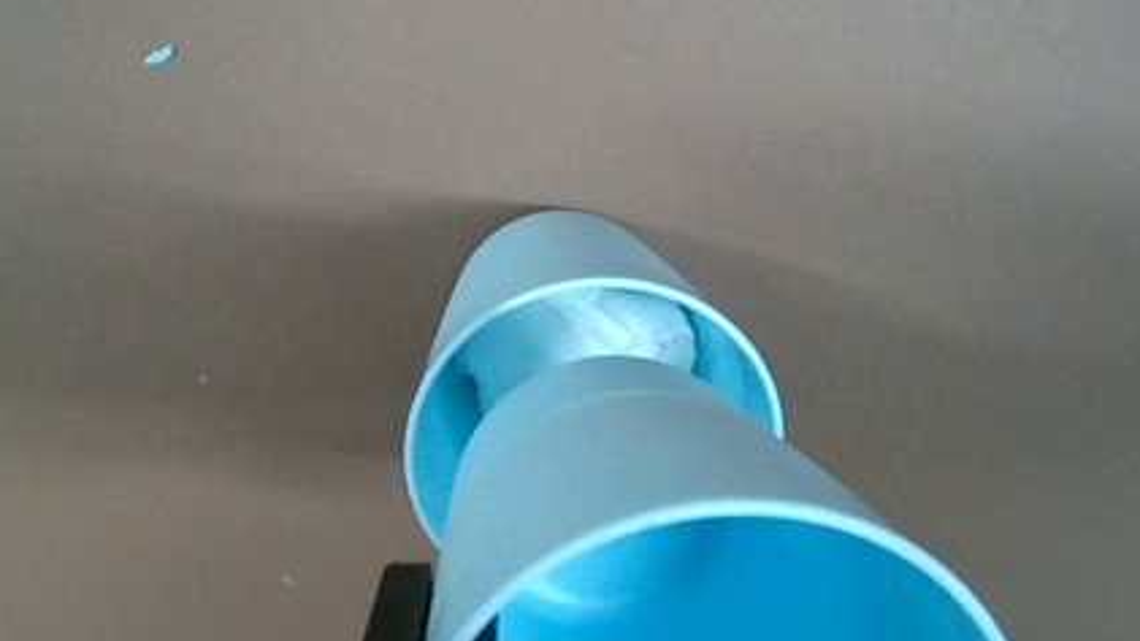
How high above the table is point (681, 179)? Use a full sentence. Measured up from the table, point (681, 179) is at 0.000 m.
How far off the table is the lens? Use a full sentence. The camera is 0.266 m above the table.
